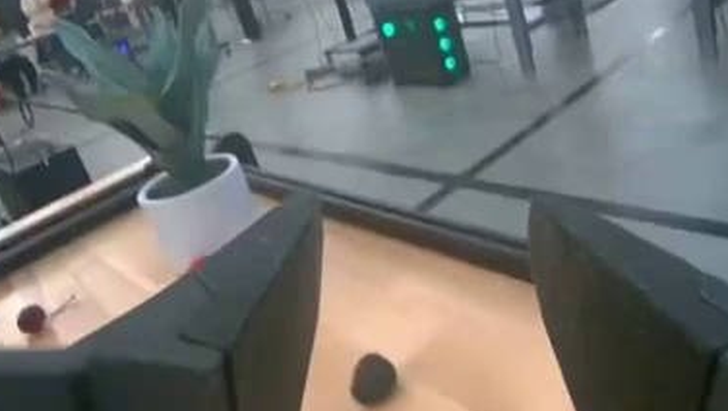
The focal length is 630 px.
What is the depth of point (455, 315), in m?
0.401
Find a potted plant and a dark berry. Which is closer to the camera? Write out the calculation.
Potted plant: pixel (146, 97), depth ~ 51.9 cm
Dark berry: pixel (372, 384), depth ~ 35.0 cm
Depths: 35.0 < 51.9
Closer: dark berry
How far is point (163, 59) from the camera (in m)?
0.522
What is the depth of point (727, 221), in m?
1.791
